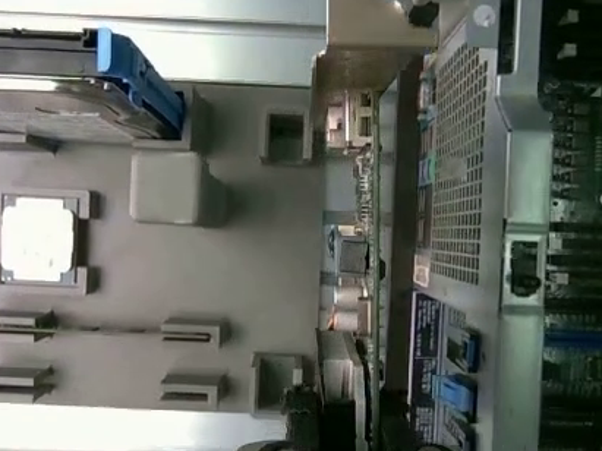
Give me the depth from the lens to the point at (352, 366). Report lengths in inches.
About 5.6 in.
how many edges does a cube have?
a cube has 12 edges.
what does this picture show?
it's a close view of a grey tray holding computer parts, next to an open metal chassis with circuit boards inside.
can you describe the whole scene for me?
a grey tray with molded slots and raised blocks takes up the left side, holding a few computer parts. a green circuit board stands on edge near the middle, close to the gripper at the bottom. on the right there's a metal computer chassis with a perforated panel, blue latches and dark slots.
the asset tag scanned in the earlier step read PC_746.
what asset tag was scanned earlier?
the asset tag was PC_746.
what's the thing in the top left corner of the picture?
it looks like a drive in a dark carrier with a blue end.
